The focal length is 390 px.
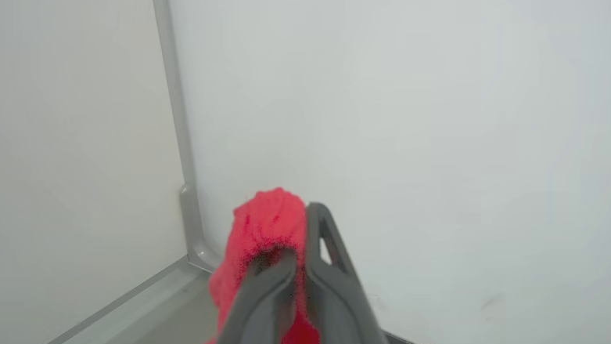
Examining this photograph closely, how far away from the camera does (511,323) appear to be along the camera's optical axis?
0.551 meters

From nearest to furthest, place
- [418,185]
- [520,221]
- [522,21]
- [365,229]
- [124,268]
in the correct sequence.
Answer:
1. [522,21]
2. [520,221]
3. [418,185]
4. [365,229]
5. [124,268]

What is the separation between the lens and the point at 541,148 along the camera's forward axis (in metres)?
0.464

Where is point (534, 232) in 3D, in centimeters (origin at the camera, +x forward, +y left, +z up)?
(49.6, -28.7, -7.6)

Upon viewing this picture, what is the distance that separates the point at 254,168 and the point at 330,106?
0.682 ft

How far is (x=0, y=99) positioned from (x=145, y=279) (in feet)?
1.350

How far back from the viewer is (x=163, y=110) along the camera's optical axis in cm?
72.7

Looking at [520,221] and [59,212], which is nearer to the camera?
[520,221]

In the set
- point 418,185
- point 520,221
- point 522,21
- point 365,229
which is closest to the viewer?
point 522,21

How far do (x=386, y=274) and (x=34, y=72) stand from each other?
62.3 centimetres

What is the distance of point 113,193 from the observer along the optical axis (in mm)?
668

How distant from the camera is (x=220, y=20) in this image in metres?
0.666

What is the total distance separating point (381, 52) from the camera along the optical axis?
21.02 inches

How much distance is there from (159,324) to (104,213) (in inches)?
10.70

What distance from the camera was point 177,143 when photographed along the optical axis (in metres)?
0.766

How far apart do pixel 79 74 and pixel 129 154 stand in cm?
15.6

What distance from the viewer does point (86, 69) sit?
1.964ft

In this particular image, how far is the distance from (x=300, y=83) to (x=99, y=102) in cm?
33.0

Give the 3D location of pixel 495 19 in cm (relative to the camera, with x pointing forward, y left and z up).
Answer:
(45.0, -20.9, 16.7)

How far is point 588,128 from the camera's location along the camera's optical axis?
432 millimetres

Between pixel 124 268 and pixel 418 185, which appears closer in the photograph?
pixel 418 185

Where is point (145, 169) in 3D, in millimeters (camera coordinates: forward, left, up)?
(713, 302, 5)

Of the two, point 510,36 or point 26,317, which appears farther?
point 26,317
